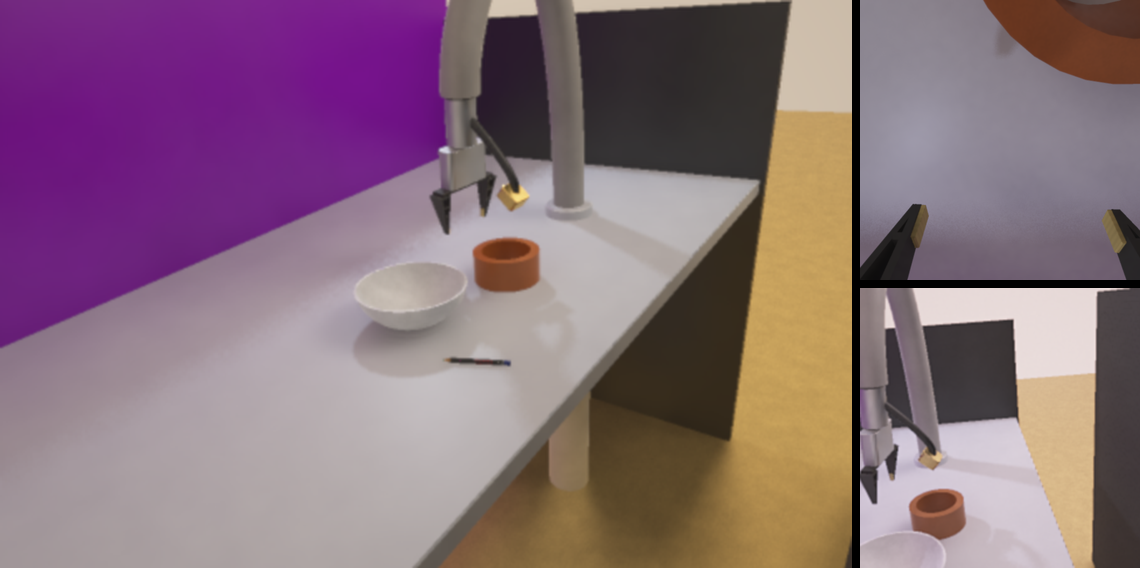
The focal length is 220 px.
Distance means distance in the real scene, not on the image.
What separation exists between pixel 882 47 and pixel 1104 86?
0.118 metres

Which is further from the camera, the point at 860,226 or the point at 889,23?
the point at 860,226

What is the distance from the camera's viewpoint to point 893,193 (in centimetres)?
19.6

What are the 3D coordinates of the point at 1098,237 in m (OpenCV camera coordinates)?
(0.103, 0.102, 0.231)

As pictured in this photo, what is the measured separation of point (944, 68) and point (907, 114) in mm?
41

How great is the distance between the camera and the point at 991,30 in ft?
0.341

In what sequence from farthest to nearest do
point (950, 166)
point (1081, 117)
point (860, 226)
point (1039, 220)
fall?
point (860, 226)
point (1039, 220)
point (950, 166)
point (1081, 117)

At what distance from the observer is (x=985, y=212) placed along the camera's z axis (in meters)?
0.209

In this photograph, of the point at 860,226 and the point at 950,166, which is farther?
the point at 860,226

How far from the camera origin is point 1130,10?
3.19 inches

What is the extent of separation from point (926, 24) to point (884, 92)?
0.049 meters

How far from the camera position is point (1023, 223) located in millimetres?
219

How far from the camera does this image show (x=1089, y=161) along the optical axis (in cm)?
15.8

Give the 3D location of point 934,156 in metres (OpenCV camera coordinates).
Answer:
(-0.048, 0.012, 0.162)

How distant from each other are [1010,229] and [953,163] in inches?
4.29

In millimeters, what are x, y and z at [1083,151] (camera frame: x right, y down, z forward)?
(57, 8, 152)

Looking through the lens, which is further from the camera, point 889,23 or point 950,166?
point 950,166

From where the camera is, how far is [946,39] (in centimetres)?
10.7

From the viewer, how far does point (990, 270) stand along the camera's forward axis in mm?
309

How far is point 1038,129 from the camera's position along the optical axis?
0.142 m

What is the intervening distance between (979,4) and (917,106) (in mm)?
68

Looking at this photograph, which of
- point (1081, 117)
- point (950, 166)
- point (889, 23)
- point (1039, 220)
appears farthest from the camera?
point (1039, 220)

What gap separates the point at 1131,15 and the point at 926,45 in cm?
8.9
